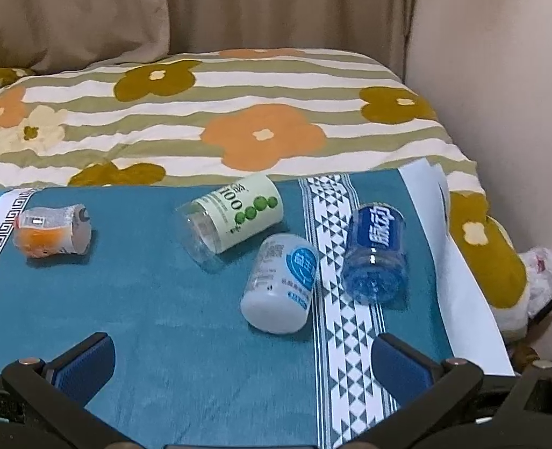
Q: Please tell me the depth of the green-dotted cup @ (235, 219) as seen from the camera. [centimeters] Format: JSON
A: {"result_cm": 40.6}
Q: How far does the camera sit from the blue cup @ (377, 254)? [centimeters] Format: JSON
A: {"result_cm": 36.0}
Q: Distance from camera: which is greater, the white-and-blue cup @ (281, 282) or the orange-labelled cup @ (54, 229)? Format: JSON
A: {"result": "orange-labelled cup"}
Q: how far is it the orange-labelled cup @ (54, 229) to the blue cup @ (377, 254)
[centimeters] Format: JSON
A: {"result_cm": 33.6}
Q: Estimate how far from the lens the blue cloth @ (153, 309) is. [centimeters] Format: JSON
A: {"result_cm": 38.3}
